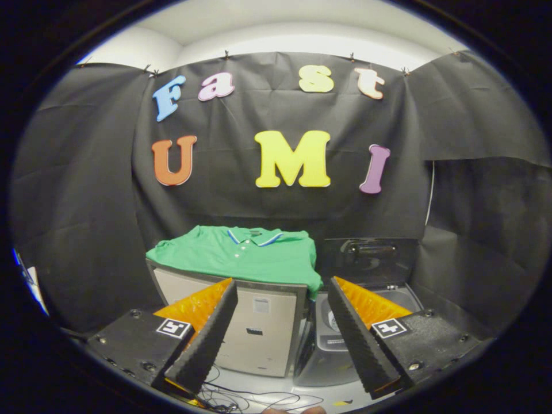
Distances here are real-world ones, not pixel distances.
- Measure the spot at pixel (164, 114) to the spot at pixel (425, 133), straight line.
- 156.2 cm.
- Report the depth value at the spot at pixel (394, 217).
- 92.7 cm.
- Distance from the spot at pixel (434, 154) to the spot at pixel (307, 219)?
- 82.7 cm.
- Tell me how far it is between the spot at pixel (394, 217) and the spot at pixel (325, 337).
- 86.3 cm.
